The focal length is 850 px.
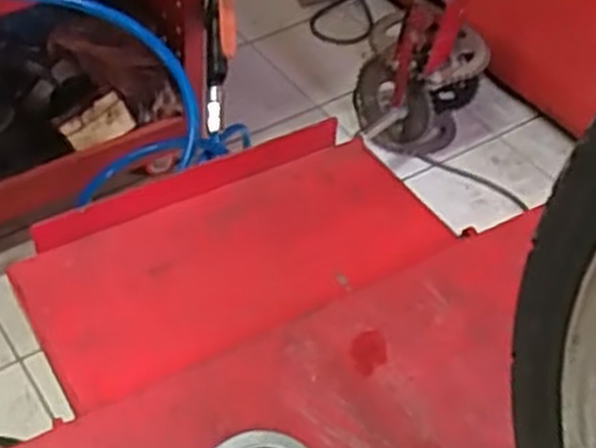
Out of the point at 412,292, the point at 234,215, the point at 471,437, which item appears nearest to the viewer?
the point at 471,437

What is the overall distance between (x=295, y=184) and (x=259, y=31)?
78.5 cm

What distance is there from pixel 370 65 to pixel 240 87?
239 millimetres

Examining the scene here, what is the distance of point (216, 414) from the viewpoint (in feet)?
2.039

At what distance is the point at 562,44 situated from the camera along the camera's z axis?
4.414 ft

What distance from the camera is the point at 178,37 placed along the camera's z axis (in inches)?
45.42

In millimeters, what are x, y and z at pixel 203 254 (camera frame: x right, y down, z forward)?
(-85, 27, 749)

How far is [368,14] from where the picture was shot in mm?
1582

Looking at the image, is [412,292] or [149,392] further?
[412,292]

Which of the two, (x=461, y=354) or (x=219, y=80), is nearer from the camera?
(x=461, y=354)

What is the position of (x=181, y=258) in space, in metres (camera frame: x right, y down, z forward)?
(-0.105, 0.031, 0.746)

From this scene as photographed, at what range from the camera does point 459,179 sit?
4.288 ft

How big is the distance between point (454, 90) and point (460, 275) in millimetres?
691

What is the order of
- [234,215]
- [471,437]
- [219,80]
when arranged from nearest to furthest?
[471,437] < [234,215] < [219,80]

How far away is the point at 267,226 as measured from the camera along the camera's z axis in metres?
0.774

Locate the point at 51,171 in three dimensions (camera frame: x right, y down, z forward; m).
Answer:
(-0.323, -0.069, 1.088)

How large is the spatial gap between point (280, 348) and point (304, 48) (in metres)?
0.960

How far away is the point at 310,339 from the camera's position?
2.194 feet

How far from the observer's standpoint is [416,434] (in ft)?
2.049

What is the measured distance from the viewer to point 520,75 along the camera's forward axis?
4.595ft

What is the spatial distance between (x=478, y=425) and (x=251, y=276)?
0.222 metres

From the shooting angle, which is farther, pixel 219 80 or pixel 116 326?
pixel 219 80

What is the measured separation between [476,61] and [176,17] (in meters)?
0.442
